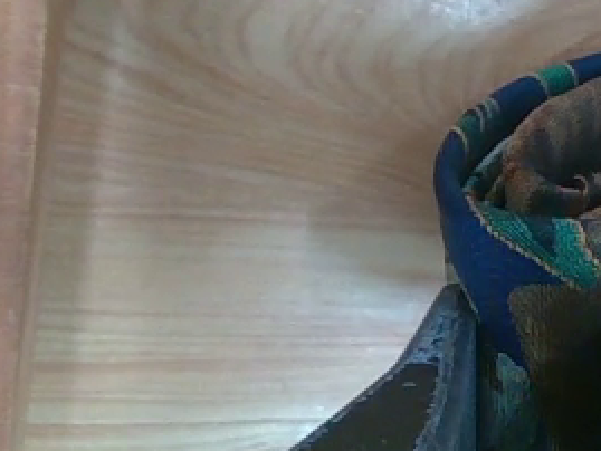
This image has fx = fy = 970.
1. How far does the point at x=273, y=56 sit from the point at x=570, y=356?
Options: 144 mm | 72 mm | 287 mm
72 mm
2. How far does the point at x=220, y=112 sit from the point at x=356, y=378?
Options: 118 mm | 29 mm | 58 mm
58 mm
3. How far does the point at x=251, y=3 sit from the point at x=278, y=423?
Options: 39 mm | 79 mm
79 mm
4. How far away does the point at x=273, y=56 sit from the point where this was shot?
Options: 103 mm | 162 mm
162 mm
